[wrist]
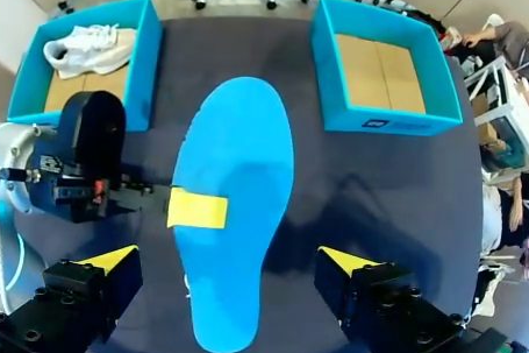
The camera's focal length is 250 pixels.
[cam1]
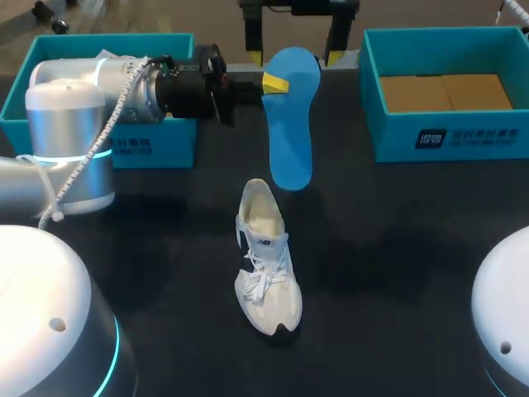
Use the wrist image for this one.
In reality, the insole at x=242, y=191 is 3.1 in wide.
